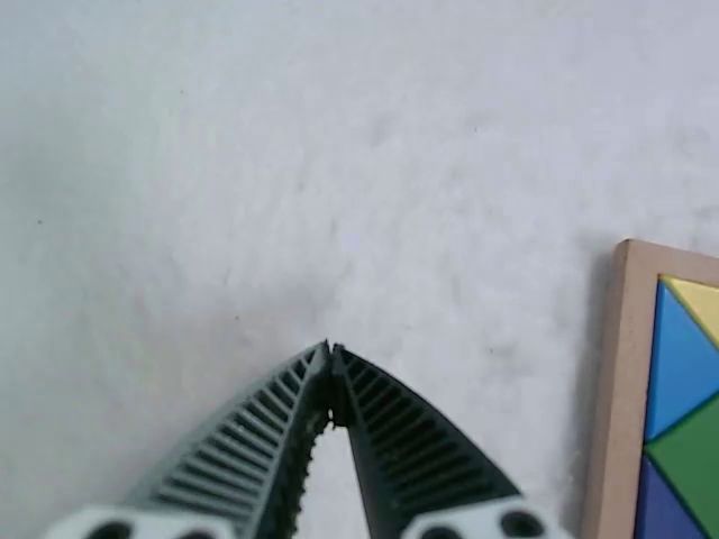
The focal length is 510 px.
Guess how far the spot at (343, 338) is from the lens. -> ~15.5 centimeters
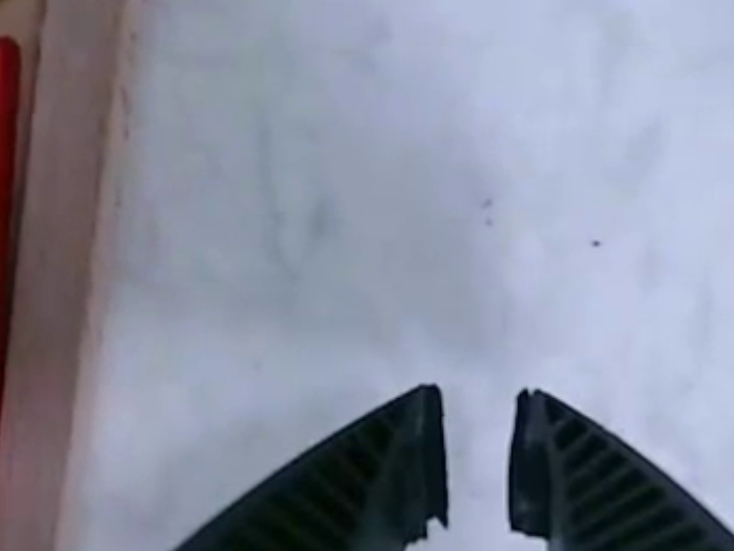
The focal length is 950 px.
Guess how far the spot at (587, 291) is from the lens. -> ~13.2 centimeters
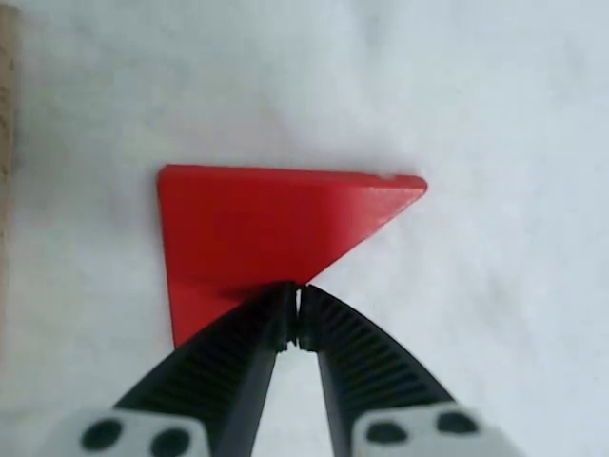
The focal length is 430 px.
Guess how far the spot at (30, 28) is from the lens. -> ~10.0 centimeters
